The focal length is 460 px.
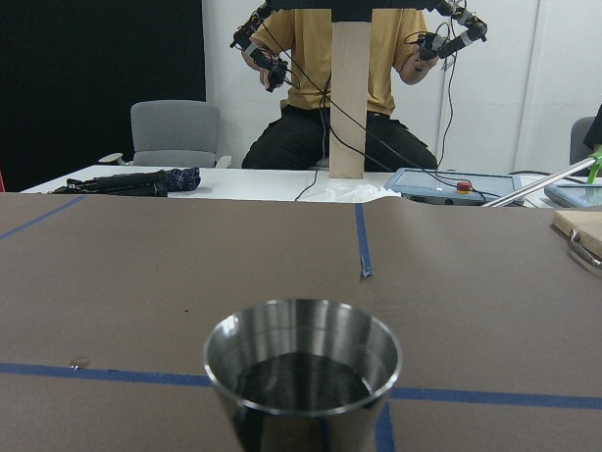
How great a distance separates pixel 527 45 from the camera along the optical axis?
2.287 metres

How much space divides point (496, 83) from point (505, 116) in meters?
0.177

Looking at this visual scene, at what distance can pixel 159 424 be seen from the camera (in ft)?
0.806

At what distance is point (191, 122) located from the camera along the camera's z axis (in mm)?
2267

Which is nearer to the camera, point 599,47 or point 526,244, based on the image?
point 526,244

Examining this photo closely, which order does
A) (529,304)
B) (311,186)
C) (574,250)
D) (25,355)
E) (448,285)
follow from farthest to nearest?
(311,186)
(574,250)
(448,285)
(529,304)
(25,355)

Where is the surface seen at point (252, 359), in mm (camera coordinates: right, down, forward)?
(-13, 37, 127)

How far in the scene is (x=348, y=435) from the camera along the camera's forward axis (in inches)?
3.92

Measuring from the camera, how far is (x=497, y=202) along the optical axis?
0.887 metres

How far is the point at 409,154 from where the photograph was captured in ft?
4.667

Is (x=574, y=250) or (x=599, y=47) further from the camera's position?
(x=599, y=47)

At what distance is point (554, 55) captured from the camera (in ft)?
7.525

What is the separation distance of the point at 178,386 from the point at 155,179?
80.4 centimetres

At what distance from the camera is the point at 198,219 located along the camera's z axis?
57.6 cm

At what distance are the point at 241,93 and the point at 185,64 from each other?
31.4cm

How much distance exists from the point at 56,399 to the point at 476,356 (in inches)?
10.35

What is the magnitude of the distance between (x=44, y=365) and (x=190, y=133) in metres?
2.100

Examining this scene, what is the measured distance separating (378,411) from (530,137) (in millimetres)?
2674

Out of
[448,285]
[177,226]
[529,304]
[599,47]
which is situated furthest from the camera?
[599,47]

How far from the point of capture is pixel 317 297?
0.383 m

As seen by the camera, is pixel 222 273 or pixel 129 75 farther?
pixel 129 75

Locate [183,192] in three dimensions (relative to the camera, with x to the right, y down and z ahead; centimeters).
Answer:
(-27.9, -7.9, 108.9)

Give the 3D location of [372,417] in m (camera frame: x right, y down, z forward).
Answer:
(0.016, 0.044, 0.104)
